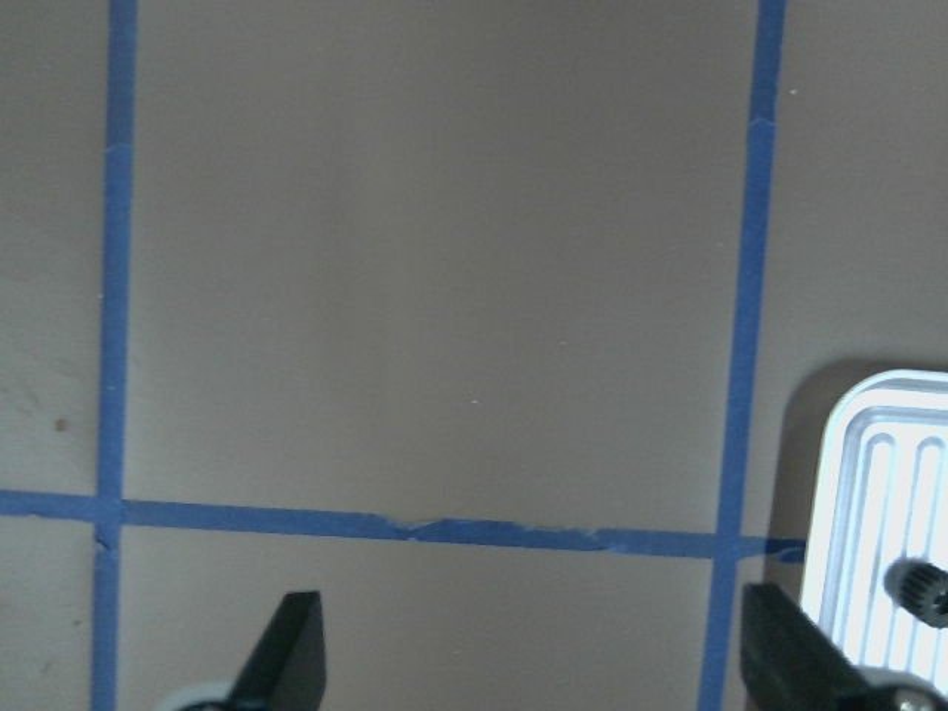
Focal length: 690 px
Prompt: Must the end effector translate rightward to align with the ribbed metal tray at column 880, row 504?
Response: yes

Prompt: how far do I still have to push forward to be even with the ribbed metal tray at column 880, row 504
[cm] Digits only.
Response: 11.0

